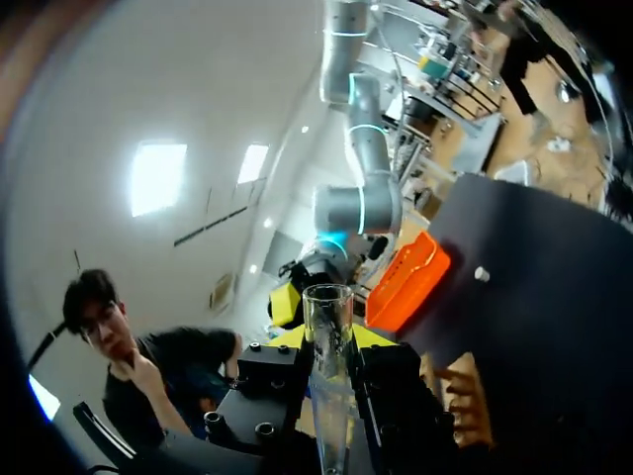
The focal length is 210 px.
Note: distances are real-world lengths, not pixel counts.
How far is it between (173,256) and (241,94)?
211.3 centimetres

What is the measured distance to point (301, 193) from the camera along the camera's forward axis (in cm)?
537.5

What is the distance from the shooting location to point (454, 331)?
1.078 feet

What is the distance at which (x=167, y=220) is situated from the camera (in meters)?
1.759

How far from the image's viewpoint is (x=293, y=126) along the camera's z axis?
3421mm

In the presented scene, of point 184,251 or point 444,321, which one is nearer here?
point 444,321

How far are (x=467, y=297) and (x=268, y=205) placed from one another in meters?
4.443

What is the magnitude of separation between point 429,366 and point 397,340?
0.282 metres

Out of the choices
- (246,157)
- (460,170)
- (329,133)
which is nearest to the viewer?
(460,170)

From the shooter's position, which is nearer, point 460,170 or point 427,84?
point 460,170

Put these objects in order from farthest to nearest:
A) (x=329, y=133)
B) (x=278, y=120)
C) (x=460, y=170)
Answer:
(x=329, y=133)
(x=278, y=120)
(x=460, y=170)

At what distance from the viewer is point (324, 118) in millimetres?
4630

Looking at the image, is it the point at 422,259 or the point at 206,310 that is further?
the point at 206,310

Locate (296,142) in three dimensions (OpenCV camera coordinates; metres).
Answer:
(-0.642, -2.206, 4.014)

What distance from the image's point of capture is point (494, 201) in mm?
360

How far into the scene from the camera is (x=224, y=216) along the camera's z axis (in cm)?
293.6

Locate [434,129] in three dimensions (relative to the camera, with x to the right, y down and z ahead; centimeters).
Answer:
(250.0, -274.7, 383.8)

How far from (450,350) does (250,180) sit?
3438mm

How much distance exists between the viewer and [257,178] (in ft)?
11.239

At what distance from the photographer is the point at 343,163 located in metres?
4.960

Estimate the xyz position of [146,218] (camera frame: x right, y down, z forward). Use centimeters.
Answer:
(-171.4, -28.1, 144.4)

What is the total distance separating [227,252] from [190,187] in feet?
6.289

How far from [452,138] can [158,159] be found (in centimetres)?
388.2
